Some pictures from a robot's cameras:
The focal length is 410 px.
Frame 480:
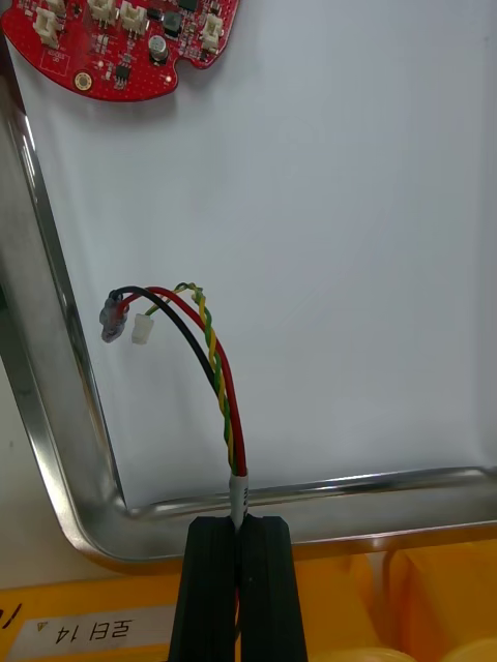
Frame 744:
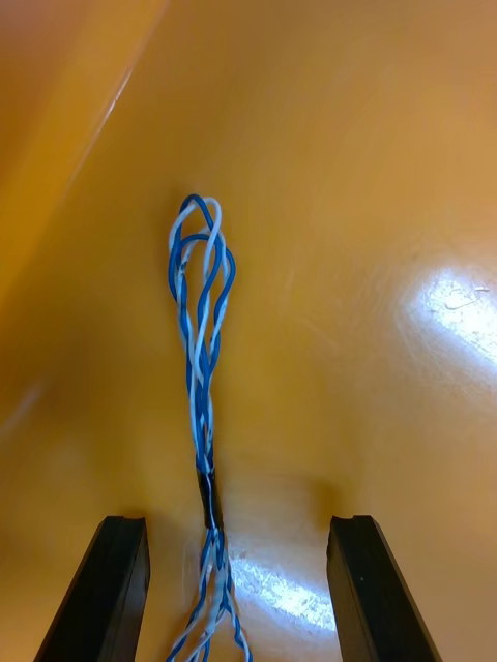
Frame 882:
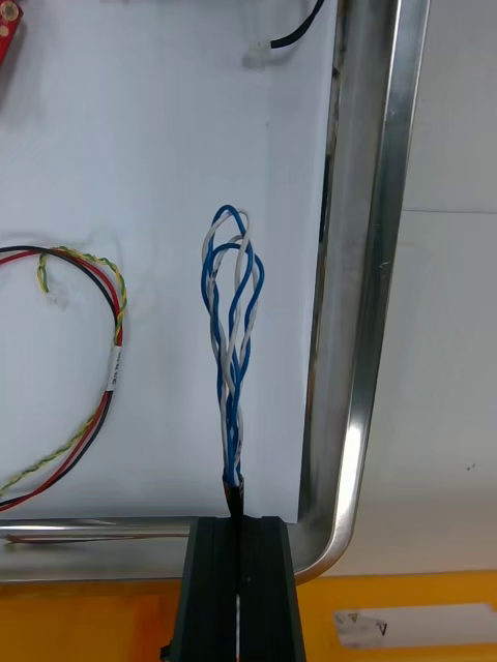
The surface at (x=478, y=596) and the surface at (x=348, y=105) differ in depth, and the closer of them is the surface at (x=348, y=105).
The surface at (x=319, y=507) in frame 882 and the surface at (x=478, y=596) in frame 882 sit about 12.4 centimeters from each other.
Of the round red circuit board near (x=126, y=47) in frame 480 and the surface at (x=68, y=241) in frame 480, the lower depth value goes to the round red circuit board near (x=126, y=47) in frame 480.
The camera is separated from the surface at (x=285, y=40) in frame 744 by 8.0 centimeters.
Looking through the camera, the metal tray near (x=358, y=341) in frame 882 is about 16.8 centimeters away.
